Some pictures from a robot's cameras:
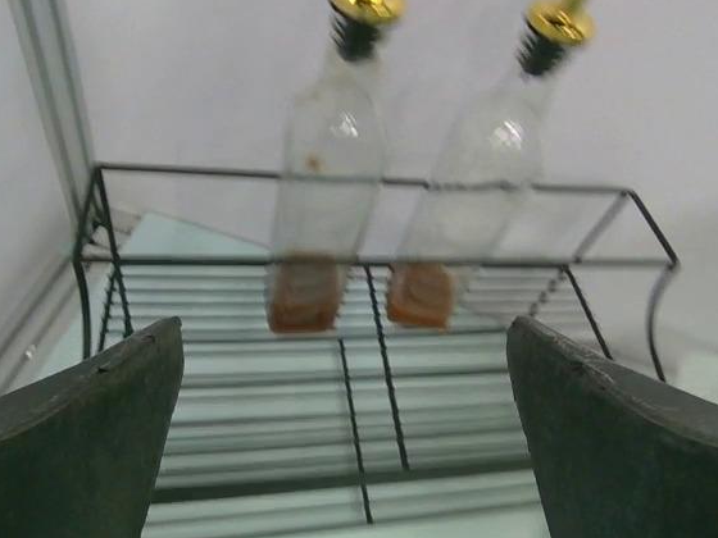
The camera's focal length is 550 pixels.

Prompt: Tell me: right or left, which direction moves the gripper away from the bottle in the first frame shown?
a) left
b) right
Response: a

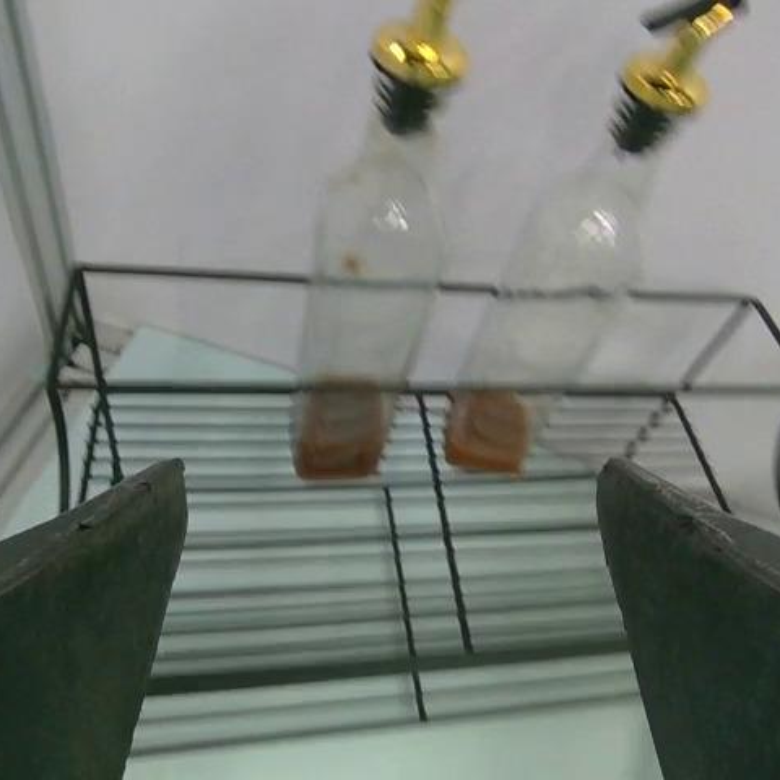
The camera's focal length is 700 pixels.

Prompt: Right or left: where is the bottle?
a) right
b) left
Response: a

